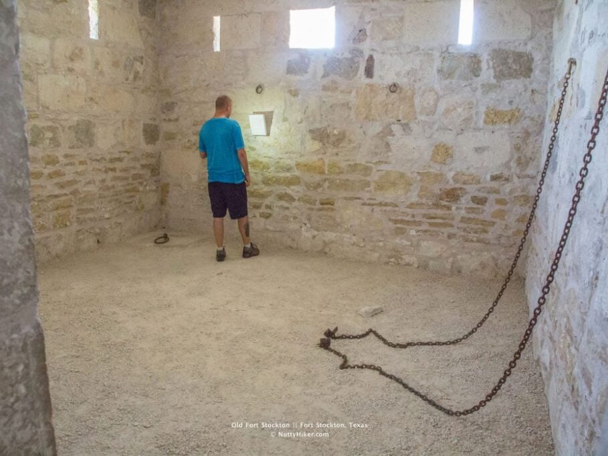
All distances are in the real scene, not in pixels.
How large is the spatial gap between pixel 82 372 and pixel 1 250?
5.92 feet

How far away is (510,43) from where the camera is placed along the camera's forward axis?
3.85 metres

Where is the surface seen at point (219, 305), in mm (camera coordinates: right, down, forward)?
(-650, 591, 3439)

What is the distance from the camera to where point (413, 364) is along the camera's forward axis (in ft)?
8.73

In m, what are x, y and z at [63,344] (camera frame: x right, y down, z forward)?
(-1.46, 0.71, 2.73)

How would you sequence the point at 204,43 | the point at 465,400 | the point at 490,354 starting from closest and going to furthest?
the point at 465,400 < the point at 490,354 < the point at 204,43

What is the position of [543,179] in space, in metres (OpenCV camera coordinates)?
(1.63, -0.33, 3.09)

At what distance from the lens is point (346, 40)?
14.1 feet

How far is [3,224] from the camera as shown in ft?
2.93

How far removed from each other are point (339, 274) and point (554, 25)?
275 cm

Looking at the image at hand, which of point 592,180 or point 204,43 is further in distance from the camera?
point 204,43

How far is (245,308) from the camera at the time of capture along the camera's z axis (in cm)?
339

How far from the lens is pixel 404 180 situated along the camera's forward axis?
432cm

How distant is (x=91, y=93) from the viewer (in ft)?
14.6

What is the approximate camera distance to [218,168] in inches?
171

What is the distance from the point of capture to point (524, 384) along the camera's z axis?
7.95ft

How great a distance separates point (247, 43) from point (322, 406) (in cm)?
380

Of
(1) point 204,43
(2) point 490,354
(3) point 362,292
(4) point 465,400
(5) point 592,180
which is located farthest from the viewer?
(1) point 204,43

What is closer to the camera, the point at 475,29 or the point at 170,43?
the point at 475,29

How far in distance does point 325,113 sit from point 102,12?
2449 millimetres

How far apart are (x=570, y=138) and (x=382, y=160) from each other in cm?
199

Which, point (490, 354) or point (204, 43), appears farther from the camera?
point (204, 43)

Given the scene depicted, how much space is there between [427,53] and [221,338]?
3048 millimetres
